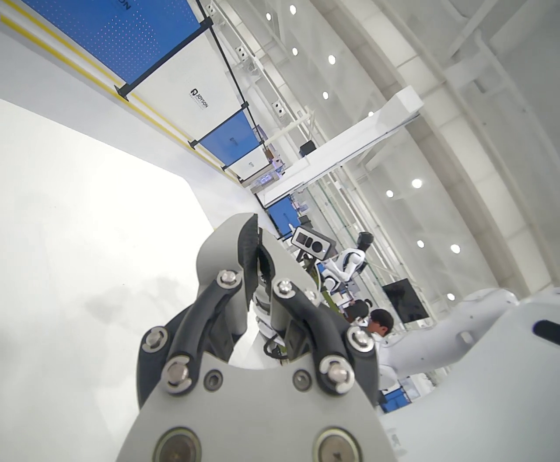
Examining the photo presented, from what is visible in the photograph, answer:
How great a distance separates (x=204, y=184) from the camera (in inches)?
117.85

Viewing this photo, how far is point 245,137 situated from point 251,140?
0.845ft

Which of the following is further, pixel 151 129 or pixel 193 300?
pixel 151 129

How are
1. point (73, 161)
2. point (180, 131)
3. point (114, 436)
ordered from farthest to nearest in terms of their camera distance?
point (180, 131), point (73, 161), point (114, 436)

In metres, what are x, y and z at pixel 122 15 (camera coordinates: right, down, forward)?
(-1.125, -1.719, 1.463)

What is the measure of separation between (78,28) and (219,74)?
1.465 m

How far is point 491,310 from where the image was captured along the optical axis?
0.369 meters

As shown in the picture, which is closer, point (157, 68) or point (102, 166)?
point (102, 166)

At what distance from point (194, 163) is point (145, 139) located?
105.4cm

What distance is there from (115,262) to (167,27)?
8.001 feet

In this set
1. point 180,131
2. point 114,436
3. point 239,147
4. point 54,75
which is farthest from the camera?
point 239,147

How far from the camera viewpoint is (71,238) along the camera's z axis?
11.19 inches

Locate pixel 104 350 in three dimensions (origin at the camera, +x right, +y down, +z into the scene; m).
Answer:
(-0.200, 0.145, 0.248)

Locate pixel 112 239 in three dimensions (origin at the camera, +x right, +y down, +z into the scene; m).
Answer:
(-0.260, 0.011, 0.348)

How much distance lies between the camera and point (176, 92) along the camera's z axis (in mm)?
2428

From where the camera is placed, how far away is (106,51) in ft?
5.383

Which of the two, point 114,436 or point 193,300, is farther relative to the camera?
point 193,300

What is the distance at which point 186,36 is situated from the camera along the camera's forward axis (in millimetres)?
1885

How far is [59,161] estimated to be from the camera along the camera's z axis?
32.3 cm

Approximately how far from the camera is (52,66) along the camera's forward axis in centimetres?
123.6

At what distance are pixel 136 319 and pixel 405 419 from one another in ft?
1.321

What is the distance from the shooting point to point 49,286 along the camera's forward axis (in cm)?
22.8

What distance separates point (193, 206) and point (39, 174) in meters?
0.449
